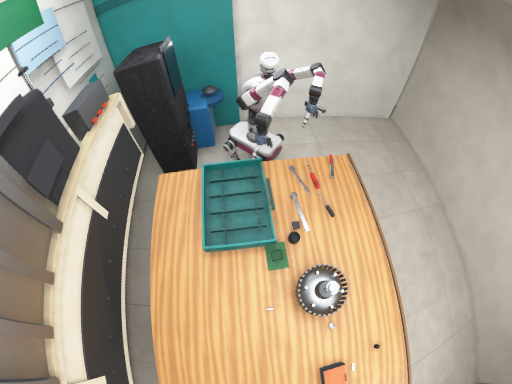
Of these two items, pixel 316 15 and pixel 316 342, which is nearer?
pixel 316 342

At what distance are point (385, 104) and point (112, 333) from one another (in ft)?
14.030

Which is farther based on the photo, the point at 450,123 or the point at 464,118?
the point at 450,123

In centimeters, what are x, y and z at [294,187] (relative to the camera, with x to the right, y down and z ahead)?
(26.3, -3.1, 137.5)

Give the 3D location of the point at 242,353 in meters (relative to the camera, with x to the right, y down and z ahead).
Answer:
(-0.072, 0.858, 0.843)

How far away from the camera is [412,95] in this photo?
233.8 centimetres

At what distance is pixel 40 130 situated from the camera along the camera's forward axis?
1.633ft

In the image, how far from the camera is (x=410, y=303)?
4.946 feet

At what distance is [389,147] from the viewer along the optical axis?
2.640m

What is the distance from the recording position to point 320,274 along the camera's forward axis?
3.223ft

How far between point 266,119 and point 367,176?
1.961 metres

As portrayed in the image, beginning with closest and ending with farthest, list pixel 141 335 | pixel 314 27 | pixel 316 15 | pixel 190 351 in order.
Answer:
pixel 190 351, pixel 141 335, pixel 316 15, pixel 314 27

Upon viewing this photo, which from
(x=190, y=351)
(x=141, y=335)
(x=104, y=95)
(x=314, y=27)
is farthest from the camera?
(x=314, y=27)

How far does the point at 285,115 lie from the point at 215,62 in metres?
1.332

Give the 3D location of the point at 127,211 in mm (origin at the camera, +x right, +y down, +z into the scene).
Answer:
(-901, 137, 1228)

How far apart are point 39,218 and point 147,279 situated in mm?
1510

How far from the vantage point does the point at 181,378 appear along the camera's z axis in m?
0.738

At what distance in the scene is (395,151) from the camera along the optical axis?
2602 mm

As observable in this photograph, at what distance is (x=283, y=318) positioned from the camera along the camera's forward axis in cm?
94.7

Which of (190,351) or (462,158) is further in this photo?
(462,158)

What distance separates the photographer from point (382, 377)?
0.684m

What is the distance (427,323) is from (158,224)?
284.9 centimetres

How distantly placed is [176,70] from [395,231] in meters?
2.874
